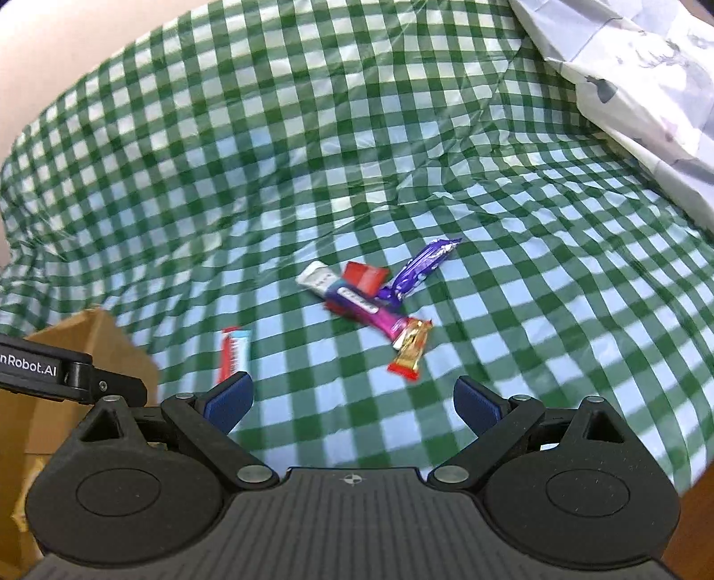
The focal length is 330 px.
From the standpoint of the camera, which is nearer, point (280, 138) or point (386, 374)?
point (386, 374)

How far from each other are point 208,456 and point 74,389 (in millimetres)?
121

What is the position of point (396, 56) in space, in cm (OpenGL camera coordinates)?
(7.7, 42.7, -47.5)

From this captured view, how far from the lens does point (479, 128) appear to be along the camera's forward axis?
529 millimetres

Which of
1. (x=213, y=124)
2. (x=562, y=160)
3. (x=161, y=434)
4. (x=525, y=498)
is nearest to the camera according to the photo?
(x=525, y=498)

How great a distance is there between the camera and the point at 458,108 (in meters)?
0.519

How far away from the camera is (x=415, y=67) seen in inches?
19.19

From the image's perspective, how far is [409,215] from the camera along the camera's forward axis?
49.3cm

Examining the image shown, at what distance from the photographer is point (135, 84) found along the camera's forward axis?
0.412m

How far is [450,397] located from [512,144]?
1.678 ft

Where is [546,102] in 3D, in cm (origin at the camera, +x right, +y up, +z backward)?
(41.6, 42.1, -53.6)

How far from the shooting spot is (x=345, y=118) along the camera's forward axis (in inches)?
20.16

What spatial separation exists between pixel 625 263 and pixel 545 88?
1.461ft

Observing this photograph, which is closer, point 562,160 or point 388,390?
point 388,390

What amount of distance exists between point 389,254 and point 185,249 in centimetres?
36.1

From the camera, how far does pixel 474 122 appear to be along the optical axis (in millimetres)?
525

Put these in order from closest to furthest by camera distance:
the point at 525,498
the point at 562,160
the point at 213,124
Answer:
the point at 525,498 < the point at 213,124 < the point at 562,160

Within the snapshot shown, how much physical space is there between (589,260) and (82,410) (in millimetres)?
600

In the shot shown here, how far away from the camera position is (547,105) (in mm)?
539

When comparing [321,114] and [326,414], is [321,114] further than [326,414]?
Yes

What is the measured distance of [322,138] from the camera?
52.2 cm

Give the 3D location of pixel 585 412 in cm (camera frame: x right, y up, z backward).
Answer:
(6.4, -3.2, -7.2)

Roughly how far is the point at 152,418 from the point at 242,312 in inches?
14.42
